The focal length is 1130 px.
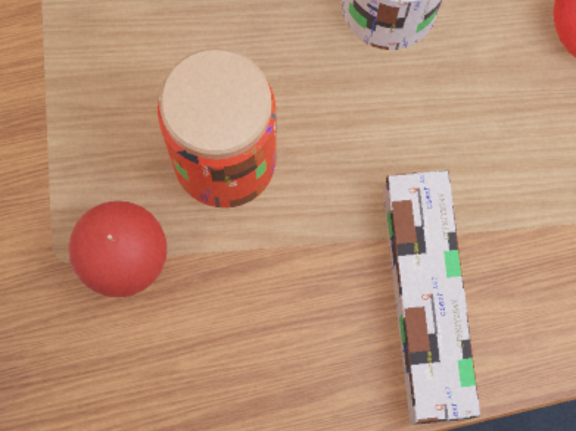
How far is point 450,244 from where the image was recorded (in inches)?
30.34

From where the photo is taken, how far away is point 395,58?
841mm

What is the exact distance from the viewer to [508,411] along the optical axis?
78.3 cm

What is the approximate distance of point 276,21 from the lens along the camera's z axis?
33.32 inches

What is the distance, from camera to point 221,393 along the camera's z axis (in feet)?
2.574

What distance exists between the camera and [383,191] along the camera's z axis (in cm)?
81.1

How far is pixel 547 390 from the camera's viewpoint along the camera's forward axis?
78.7 cm

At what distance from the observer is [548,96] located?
2.741 feet

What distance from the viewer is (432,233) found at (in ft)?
2.534
